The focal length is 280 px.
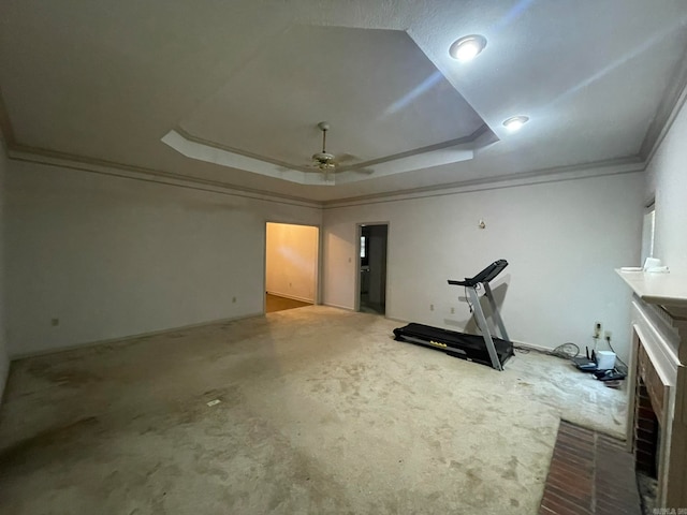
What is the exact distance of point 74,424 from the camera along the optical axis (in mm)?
2191

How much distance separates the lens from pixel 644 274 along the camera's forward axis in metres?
1.73

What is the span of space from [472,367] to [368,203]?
365 cm

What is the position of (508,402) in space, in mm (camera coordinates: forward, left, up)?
(2604, -1519, -1341)

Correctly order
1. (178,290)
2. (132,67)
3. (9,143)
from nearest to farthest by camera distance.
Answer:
(132,67) → (9,143) → (178,290)

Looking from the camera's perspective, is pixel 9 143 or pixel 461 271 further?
pixel 461 271

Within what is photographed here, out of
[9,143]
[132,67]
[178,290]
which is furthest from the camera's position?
[178,290]

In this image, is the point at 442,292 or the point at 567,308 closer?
the point at 567,308

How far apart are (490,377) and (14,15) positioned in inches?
173

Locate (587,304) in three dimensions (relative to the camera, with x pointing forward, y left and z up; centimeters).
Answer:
(358, -310, -59)

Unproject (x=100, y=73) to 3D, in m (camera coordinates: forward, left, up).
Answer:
(1.83, 1.57, 1.19)

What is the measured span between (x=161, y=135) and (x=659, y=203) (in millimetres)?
4593

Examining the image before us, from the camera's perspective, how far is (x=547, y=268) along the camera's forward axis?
3.84 m

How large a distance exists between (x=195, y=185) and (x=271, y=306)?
10.6ft

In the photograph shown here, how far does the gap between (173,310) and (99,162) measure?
7.65ft

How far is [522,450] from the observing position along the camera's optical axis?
2.00 metres

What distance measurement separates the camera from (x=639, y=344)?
2029mm

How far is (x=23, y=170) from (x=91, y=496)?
381 centimetres

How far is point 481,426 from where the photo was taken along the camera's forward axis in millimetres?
2254

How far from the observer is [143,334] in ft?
14.0

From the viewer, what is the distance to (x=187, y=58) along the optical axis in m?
1.67

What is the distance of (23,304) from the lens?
11.1ft
